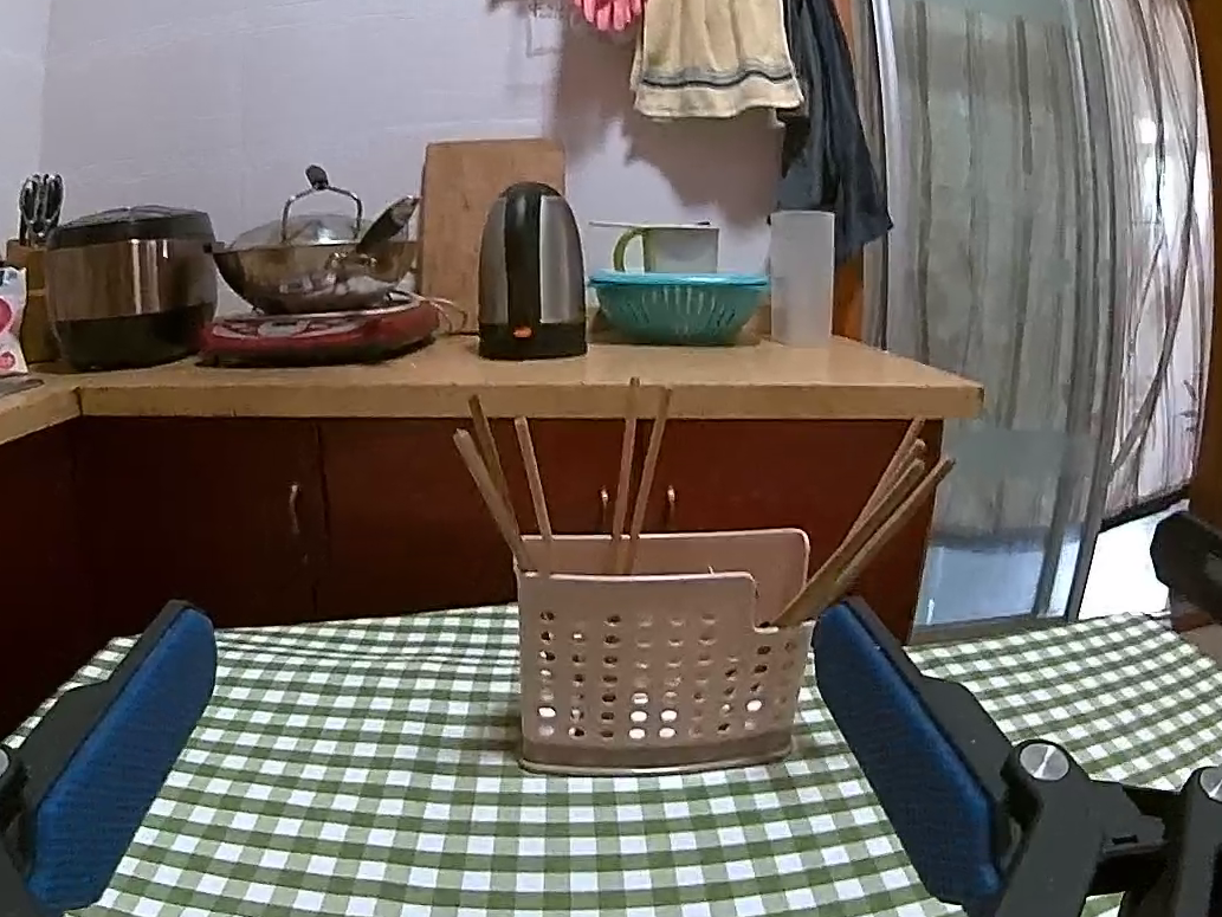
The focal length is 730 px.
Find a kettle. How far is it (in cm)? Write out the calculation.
Pixel: (528, 247)
Endpoints: (479, 270), (583, 270)
Size in the image = 583 - 479 = 104 px
Actual size ~ 14.0 cm
Depth = focal length * actual size / size in the image = 730 * 14.0 / 104 = 98.3 cm
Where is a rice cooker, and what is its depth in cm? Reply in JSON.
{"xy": [127, 273], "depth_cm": 95.1}
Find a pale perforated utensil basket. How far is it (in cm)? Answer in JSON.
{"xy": [652, 669], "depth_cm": 40.9}
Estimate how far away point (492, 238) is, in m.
0.929
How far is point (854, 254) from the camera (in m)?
1.201
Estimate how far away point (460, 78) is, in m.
1.281
